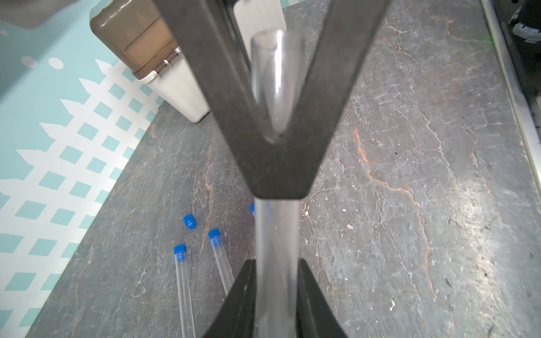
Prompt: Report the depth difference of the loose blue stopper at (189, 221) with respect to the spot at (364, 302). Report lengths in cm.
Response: Around 12.0 cm deeper.

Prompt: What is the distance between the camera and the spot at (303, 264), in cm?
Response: The depth is 8.8 cm.

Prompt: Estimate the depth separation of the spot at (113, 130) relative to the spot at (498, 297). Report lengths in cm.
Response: 34.4 cm more distance.

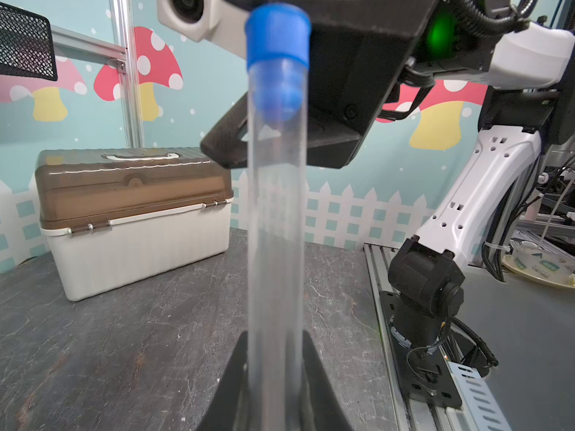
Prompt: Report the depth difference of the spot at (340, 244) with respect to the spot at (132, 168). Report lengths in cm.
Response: Around 33.1 cm deeper.

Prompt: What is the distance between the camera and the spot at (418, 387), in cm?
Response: The depth is 33.6 cm.

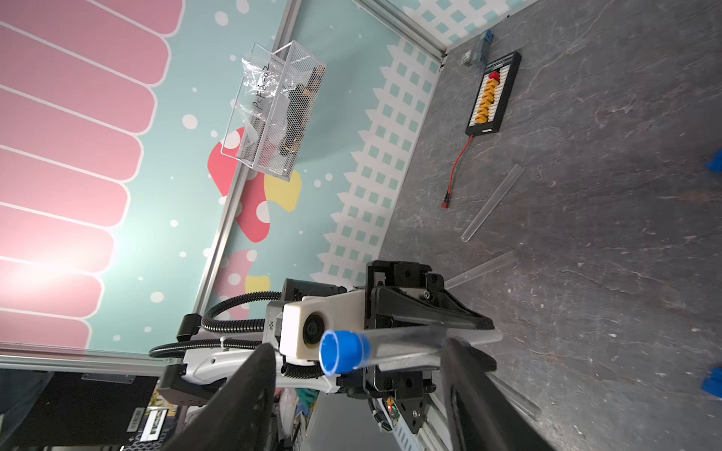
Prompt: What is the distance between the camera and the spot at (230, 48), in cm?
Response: The depth is 58.9 cm.

